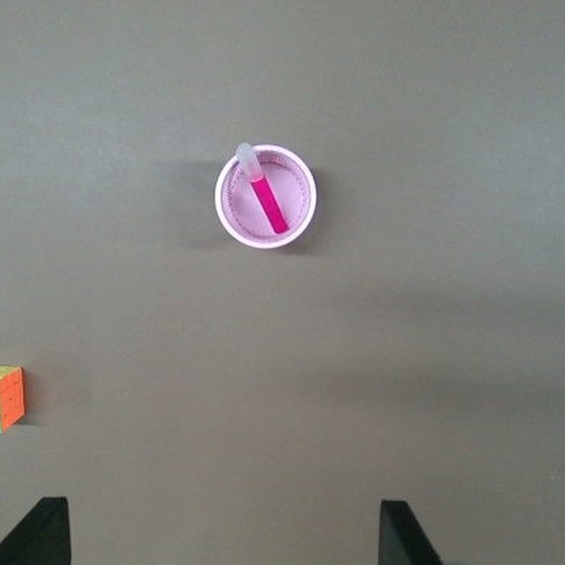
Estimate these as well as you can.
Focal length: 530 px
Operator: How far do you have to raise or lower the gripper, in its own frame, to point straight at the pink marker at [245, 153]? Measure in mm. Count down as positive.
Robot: -188
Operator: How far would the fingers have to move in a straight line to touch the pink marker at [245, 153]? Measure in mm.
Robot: 352
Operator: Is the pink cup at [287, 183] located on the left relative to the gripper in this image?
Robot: no
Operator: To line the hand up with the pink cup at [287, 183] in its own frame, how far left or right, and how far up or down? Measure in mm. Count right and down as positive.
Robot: (41, -182)
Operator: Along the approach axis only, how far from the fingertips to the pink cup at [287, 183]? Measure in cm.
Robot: 39.8
